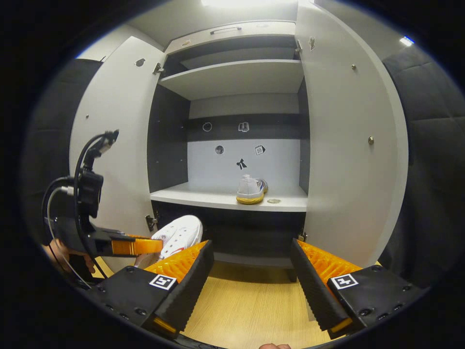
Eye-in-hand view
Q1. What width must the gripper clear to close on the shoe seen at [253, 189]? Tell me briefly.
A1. The real width of the shoe seen at [253, 189] is roughly 6.3 cm.

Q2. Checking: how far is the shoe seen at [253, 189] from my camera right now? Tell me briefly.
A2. From the viewpoint of this photo, the shoe seen at [253, 189] is 36.1 cm away.

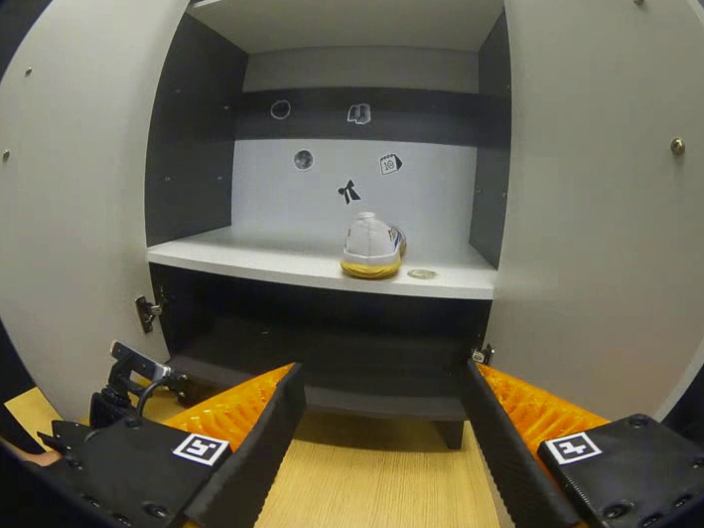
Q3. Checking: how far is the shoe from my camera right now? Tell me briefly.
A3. From the viewpoint of this photo, the shoe is 33.5 cm away.

